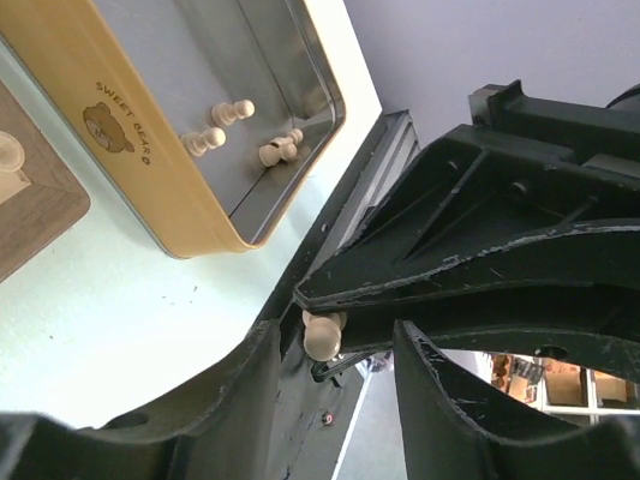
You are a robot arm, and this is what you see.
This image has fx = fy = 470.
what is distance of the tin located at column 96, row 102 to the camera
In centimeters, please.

22.0 centimeters

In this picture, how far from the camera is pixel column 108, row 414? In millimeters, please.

234 millimeters

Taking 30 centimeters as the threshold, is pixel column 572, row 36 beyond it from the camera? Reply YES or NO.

YES

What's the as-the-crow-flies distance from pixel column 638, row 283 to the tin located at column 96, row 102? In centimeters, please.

22.3 centimeters

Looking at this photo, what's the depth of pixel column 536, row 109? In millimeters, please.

153 millimeters

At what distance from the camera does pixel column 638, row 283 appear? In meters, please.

0.115 meters

